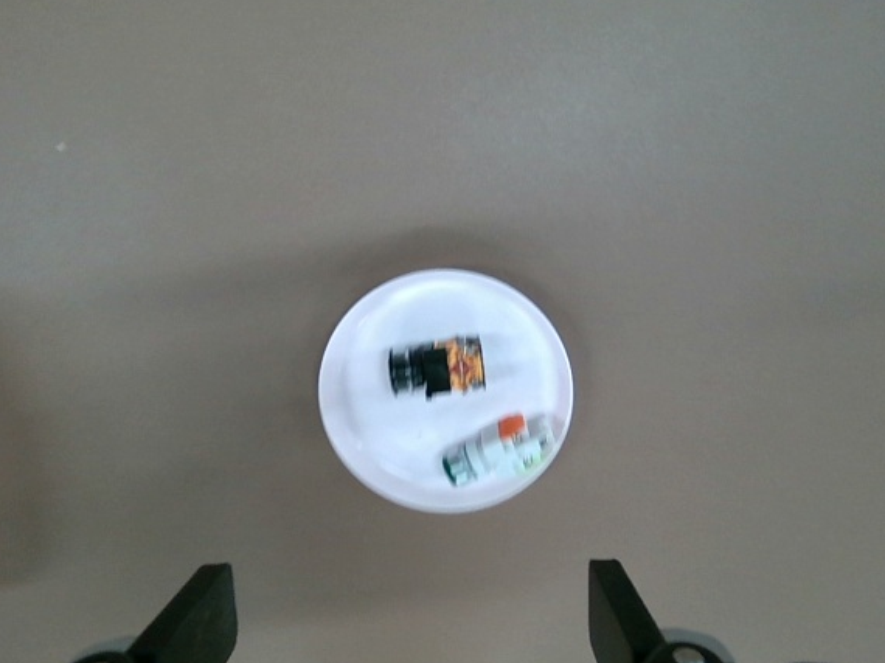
<question>need width of the plate
Measure in millimetres.</question>
<answer>186</answer>
<question>How far does the camera sit from the plate? Measure in millimetres.</question>
<answer>464</answer>
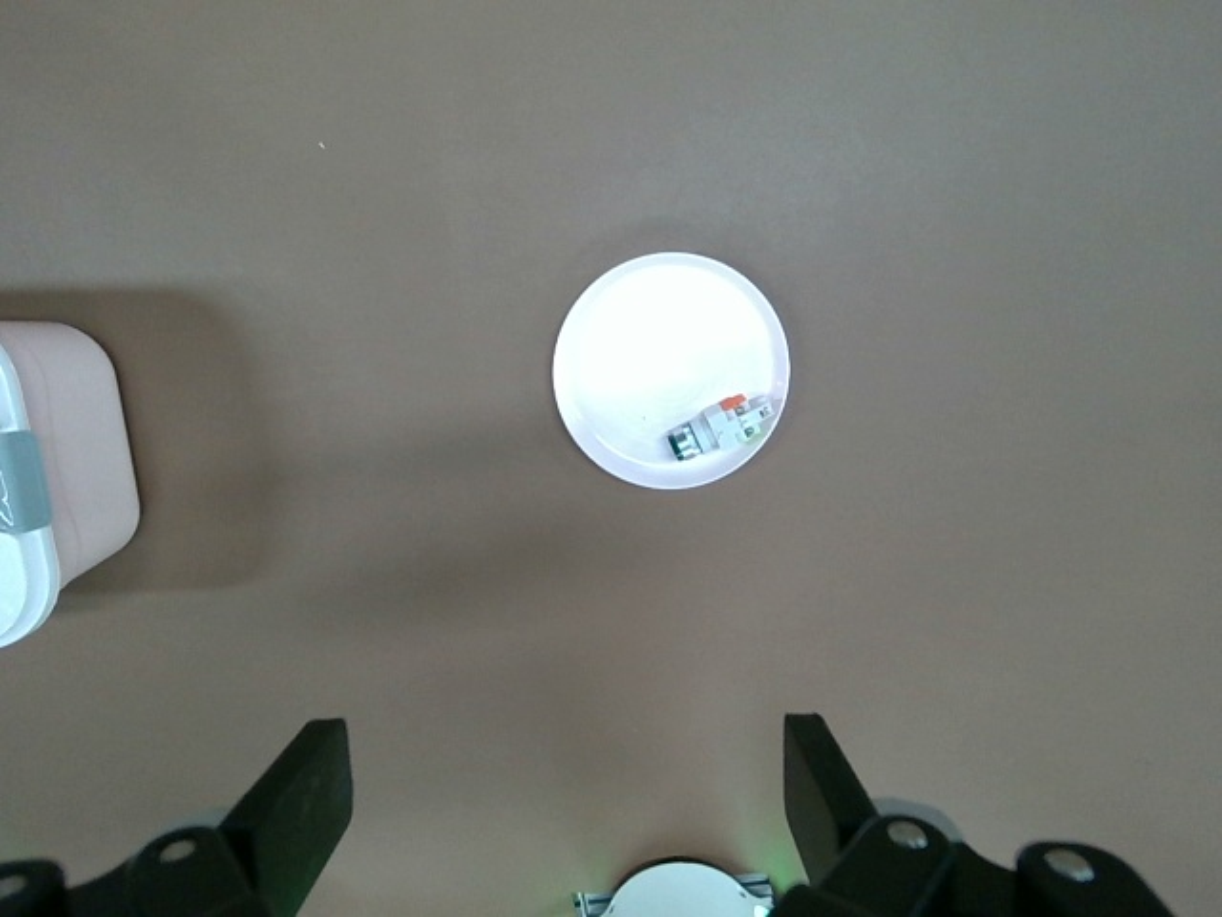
<question>need width of the white plate seen at (673, 333)
Measure in millimetres.</question>
<answer>183</answer>
<question>How far does the camera sit from the white plate seen at (673, 333)? Measure in millimetres.</question>
<answer>585</answer>
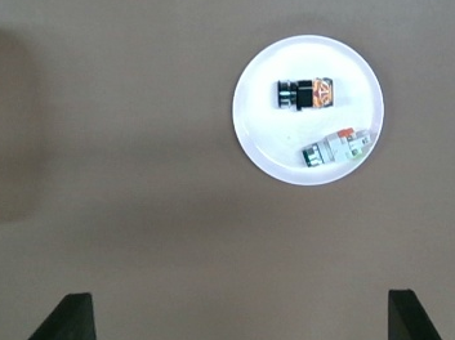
<question>How far does the camera sit from the plate? Measure in millimetres.</question>
<answer>632</answer>
